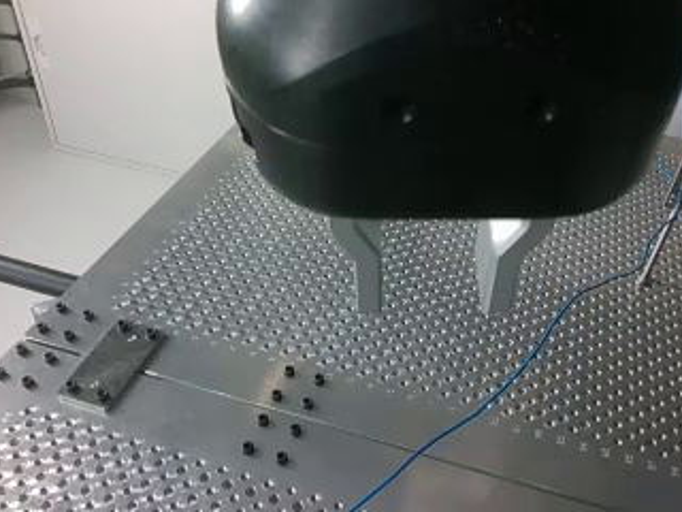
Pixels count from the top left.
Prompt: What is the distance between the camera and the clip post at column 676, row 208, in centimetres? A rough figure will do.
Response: 68 centimetres

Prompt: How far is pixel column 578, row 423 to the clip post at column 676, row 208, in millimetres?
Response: 267 millimetres

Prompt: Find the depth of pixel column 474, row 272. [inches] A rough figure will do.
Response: 29 inches

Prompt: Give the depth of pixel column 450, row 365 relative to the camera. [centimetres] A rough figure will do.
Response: 63 centimetres

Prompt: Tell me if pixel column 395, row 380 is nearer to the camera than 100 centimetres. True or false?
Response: true

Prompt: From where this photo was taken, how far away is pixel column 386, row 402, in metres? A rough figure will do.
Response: 0.59 metres

